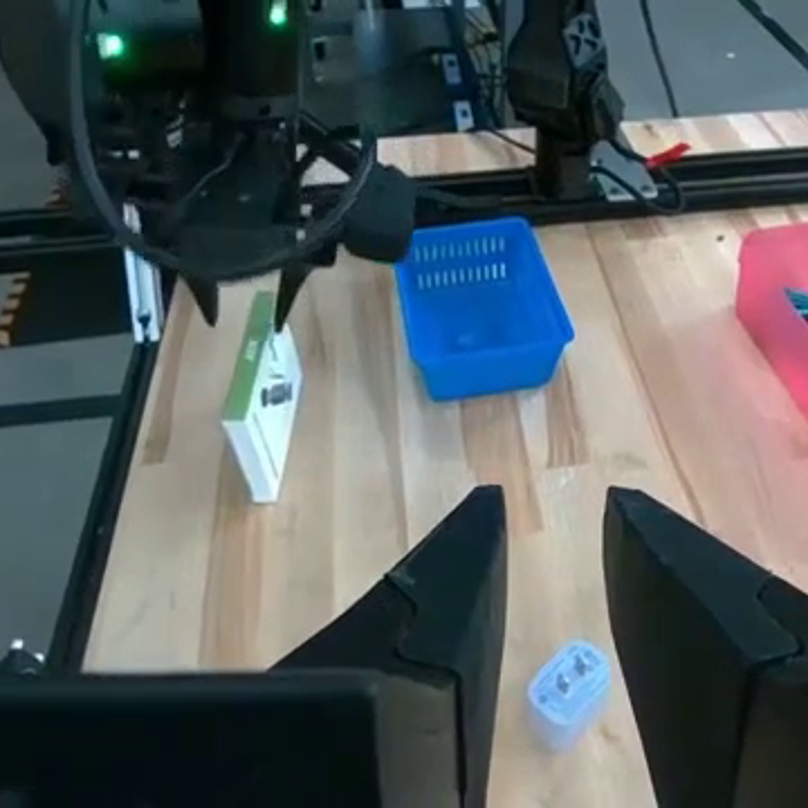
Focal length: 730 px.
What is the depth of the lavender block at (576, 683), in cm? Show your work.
True size ≈ 4.9 cm
Edge pixels: (536, 728), (604, 653)
Size in the image = √((604 − 536)² + (728 − 653)²) = 101 px
Distance = focal length × true size ÷ size in the image = 730 × 4.9 ÷ 101 = 35.4 cm
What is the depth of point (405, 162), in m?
0.761
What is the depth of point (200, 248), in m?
0.346
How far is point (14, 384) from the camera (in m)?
1.697
